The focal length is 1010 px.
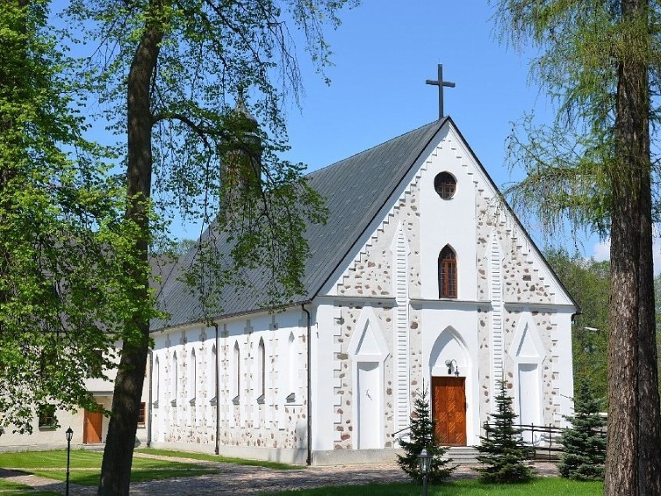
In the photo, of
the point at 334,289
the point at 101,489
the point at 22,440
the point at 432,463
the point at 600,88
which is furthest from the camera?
the point at 22,440

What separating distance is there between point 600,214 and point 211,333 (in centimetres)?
2521

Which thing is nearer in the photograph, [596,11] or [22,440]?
[596,11]

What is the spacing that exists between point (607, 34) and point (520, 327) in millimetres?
19579

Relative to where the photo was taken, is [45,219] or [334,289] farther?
[334,289]

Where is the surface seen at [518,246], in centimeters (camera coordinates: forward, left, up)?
(3225, -602, 6)

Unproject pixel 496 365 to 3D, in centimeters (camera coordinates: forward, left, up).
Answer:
(3119, -514, -364)

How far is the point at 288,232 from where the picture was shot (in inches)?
878

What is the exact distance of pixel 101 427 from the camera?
149ft

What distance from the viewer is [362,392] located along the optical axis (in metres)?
29.3

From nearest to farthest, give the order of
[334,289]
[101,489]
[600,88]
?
[600,88] < [101,489] < [334,289]

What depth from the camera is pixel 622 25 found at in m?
13.2

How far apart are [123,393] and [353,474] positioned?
32.4 ft

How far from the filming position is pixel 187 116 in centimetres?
1874

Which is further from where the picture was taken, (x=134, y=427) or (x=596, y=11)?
(x=134, y=427)

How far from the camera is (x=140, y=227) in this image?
15632mm

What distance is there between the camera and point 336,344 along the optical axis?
29.2 m

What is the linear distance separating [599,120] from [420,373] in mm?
17326

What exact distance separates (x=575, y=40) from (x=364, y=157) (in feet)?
73.7

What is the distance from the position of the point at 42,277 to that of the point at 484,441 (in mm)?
12185

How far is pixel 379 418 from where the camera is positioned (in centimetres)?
2915

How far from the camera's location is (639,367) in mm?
13406

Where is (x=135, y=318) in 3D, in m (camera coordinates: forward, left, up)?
(15.64, 3.03, -1.09)
